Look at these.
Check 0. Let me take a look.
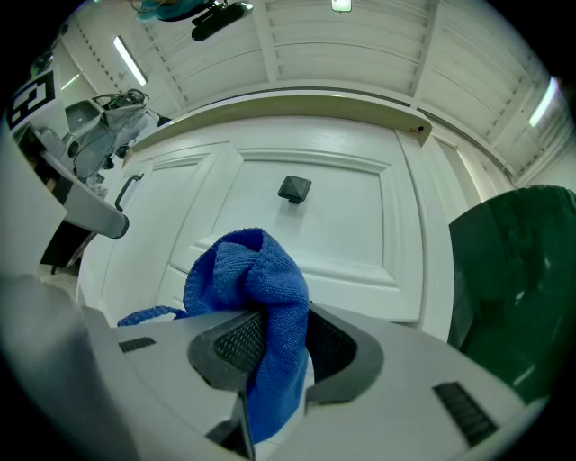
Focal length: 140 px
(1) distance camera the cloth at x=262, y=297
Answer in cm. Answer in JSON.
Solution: {"answer_cm": 8.1}
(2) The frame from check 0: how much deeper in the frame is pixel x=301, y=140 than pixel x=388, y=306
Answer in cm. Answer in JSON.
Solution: {"answer_cm": 8.5}
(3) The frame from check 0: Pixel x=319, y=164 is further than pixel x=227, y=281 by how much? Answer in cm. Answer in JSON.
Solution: {"answer_cm": 9.1}
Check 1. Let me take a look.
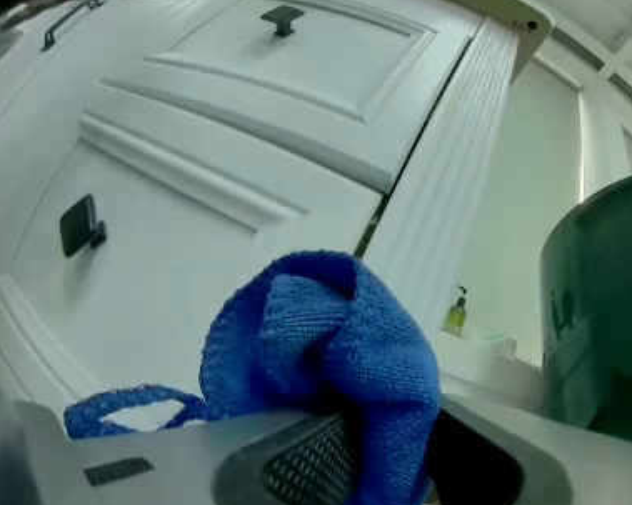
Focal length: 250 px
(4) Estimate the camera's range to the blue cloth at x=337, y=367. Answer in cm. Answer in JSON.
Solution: {"answer_cm": 7.8}
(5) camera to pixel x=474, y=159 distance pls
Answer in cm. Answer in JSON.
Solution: {"answer_cm": 14.1}
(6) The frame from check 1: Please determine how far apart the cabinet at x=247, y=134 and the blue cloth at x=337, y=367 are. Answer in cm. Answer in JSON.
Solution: {"answer_cm": 14.9}
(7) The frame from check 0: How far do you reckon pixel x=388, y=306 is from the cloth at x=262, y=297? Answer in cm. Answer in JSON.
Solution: {"answer_cm": 11.4}
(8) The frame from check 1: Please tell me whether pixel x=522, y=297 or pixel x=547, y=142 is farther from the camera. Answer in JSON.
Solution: {"answer": "pixel x=547, y=142"}
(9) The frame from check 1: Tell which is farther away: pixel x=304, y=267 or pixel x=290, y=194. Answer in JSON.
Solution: {"answer": "pixel x=290, y=194"}
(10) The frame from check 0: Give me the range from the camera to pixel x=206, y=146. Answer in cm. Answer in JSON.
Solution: {"answer_cm": 22.3}
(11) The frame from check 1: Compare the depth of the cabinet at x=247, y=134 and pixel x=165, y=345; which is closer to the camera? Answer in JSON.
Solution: {"answer": "pixel x=165, y=345"}
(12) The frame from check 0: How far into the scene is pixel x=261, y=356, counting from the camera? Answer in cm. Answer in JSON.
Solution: {"answer_cm": 8.0}
